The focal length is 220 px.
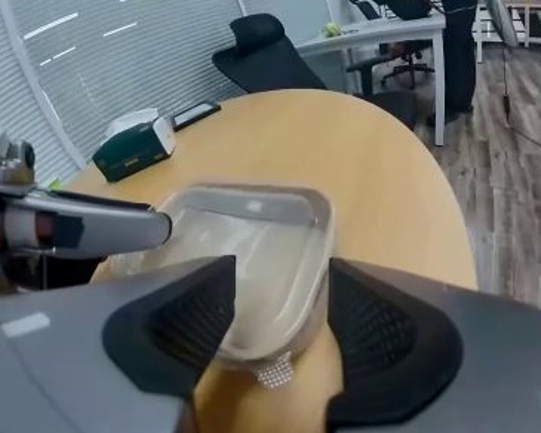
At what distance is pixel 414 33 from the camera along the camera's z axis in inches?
29.23

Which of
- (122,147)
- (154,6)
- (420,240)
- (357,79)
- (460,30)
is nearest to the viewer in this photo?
(420,240)

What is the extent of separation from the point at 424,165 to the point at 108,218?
260 mm

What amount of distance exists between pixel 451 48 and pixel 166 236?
1748 mm

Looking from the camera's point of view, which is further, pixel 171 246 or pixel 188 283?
pixel 171 246

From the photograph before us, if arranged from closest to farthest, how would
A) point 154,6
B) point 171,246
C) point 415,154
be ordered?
point 171,246 → point 415,154 → point 154,6

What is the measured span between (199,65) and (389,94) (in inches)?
38.16

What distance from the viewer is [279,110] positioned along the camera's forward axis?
1.406ft

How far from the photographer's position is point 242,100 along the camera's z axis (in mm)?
592

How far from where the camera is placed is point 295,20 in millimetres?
1208

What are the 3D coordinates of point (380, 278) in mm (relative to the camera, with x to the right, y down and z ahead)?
(39, 24, 78)

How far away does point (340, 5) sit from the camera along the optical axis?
60.38 inches

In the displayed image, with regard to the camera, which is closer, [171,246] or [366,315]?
[366,315]

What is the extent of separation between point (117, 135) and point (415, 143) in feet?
1.695

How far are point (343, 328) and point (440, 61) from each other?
53.18 inches

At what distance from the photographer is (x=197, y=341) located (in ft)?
0.277

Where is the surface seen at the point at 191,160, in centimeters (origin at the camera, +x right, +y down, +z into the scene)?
(-14.4, -9.6, 38.6)

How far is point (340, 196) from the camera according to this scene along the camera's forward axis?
20.9 centimetres

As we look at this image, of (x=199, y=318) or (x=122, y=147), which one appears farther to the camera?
(x=122, y=147)

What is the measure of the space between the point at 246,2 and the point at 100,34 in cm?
85.6

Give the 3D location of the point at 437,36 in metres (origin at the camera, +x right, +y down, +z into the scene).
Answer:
(0.839, -0.820, 0.688)

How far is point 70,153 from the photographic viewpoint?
2.167 ft

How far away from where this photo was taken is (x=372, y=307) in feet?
0.249
